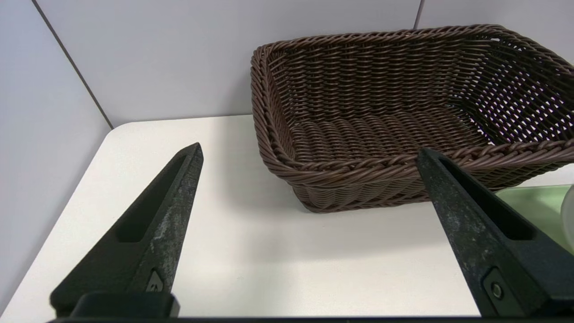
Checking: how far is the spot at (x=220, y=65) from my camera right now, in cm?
Looks like 36 cm.

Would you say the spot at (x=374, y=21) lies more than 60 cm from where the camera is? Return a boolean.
false

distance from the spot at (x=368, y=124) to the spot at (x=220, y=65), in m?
About 0.20 m, straight-line.

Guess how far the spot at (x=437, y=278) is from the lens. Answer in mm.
Roughly 242 mm.

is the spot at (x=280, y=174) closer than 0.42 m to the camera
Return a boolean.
true

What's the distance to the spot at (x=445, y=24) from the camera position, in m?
That's 0.33 m.

